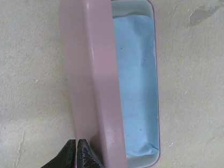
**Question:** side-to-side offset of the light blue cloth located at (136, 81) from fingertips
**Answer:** 2.1 in right, approximately.

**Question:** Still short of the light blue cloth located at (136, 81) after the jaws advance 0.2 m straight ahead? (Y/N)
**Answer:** N

